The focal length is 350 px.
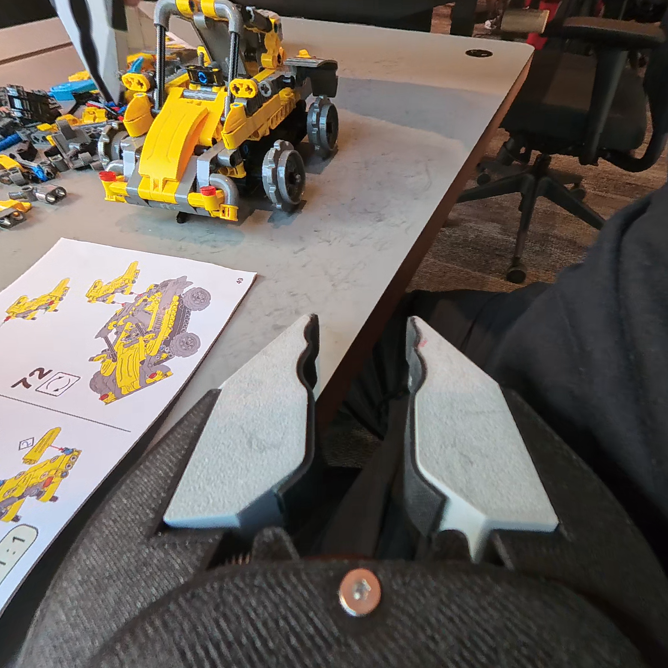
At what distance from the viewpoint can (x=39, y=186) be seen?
0.280 metres

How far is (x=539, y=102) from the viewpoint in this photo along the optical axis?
893 millimetres

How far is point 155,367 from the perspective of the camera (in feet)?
0.530

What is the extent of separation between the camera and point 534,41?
1101mm

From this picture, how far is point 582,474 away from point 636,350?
0.222ft

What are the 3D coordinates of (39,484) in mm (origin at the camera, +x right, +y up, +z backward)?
(-96, -51, -122)

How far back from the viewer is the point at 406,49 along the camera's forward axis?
18.77 inches

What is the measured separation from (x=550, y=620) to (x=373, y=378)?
11.60 inches

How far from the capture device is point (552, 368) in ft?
0.432

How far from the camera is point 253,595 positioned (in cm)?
4.9

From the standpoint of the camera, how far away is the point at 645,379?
0.322 ft

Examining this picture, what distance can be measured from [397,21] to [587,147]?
608 mm

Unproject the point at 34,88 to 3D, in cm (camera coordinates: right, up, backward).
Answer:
(-31.6, 26.1, -42.1)

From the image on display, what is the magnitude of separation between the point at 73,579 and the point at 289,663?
38 millimetres

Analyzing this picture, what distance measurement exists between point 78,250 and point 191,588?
230 millimetres

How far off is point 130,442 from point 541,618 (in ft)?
0.447

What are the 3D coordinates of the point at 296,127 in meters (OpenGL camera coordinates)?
(-0.024, 0.151, -0.269)

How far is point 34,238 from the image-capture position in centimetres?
23.6
